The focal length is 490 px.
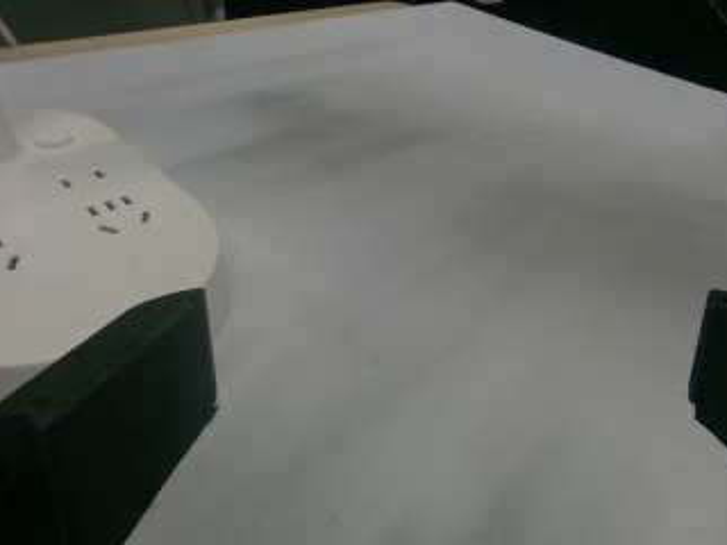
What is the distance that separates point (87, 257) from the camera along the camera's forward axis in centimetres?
17.8

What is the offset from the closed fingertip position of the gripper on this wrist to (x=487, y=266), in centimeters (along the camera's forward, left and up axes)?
(12.6, -4.1, 1.0)

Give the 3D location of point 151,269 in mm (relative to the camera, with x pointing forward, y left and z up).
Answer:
(176, 72, 1)

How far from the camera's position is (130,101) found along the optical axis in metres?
0.337

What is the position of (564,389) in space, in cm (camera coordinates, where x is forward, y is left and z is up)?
(18.6, -7.9, -4.6)

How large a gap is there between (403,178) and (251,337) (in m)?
0.143

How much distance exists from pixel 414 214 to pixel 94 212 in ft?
0.485

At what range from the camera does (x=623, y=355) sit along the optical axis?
20.1cm

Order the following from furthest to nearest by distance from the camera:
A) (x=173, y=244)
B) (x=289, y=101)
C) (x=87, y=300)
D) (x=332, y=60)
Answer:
(x=332, y=60) > (x=289, y=101) > (x=173, y=244) > (x=87, y=300)

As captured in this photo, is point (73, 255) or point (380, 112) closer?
point (73, 255)

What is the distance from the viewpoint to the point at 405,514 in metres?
0.148

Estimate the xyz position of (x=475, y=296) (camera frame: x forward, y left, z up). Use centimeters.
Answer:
(22.2, -5.2, -1.1)

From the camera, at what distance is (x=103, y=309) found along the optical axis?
0.526 ft

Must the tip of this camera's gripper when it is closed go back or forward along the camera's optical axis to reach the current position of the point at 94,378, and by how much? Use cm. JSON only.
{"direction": "back", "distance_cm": 4.6}

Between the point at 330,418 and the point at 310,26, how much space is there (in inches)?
16.73

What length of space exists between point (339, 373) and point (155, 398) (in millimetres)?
113

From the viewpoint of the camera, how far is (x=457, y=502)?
15.2 cm

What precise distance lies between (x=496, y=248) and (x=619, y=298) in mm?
64

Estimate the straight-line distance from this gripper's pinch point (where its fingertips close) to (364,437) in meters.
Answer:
0.075

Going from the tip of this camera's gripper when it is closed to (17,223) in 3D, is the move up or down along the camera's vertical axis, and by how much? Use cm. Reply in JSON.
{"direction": "up", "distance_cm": 2.5}

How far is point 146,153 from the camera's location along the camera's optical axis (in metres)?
0.290

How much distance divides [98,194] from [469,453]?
0.570 feet

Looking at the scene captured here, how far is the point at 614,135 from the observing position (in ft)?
1.202

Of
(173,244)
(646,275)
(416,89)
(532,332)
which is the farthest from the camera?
(416,89)

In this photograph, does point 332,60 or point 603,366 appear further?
point 332,60

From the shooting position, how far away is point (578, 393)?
7.28 inches

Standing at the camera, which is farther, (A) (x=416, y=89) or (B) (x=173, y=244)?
(A) (x=416, y=89)
